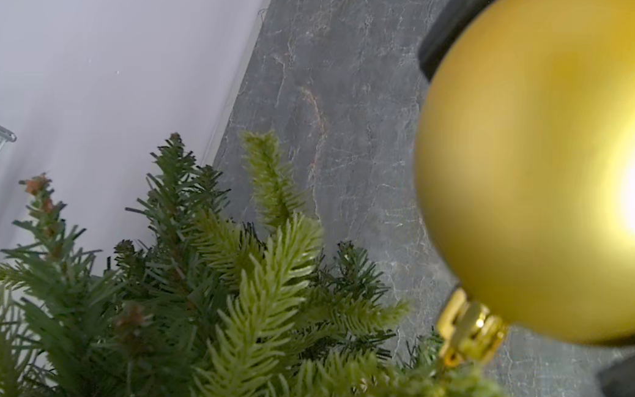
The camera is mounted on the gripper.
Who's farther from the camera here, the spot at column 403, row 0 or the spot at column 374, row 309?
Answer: the spot at column 403, row 0
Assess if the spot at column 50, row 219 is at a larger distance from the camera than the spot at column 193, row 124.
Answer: nope
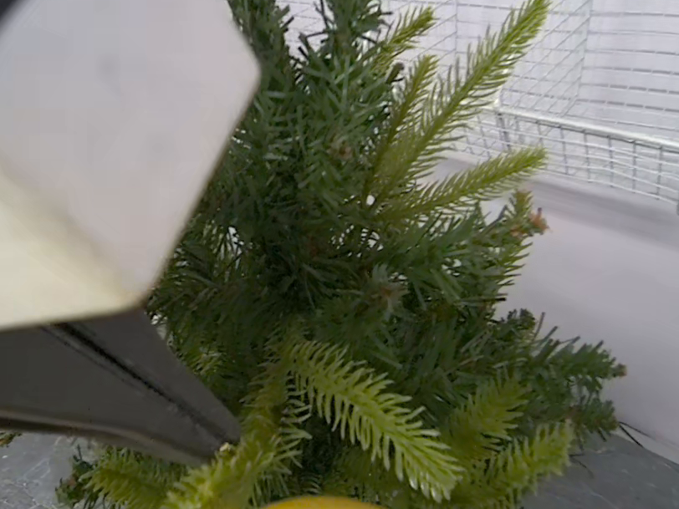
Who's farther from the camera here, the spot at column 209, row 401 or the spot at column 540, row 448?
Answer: the spot at column 540, row 448
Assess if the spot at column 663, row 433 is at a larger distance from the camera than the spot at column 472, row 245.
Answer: yep
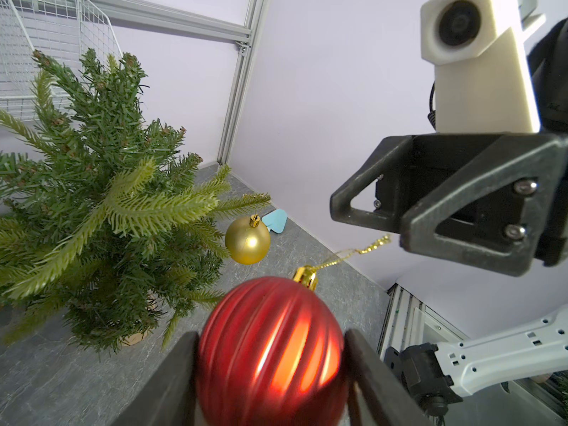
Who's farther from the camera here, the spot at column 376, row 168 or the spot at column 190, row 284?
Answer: the spot at column 190, row 284
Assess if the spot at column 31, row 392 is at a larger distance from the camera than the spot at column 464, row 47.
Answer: yep
